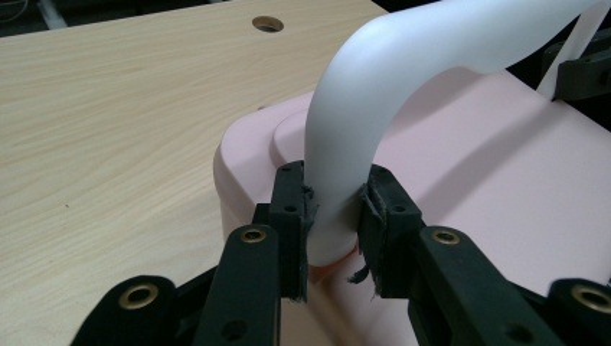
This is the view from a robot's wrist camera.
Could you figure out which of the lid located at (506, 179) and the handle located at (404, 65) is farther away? The lid, I'd say.
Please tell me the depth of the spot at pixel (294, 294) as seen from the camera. The depth is 7.9 centimeters.
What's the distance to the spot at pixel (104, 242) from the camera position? It's roughly 24.4 centimeters from the lens.
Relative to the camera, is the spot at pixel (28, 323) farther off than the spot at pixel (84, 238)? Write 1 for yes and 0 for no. 0
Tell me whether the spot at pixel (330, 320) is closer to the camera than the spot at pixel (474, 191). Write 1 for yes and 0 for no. 1
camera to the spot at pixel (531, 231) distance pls I'd estimate 14.3 centimeters.
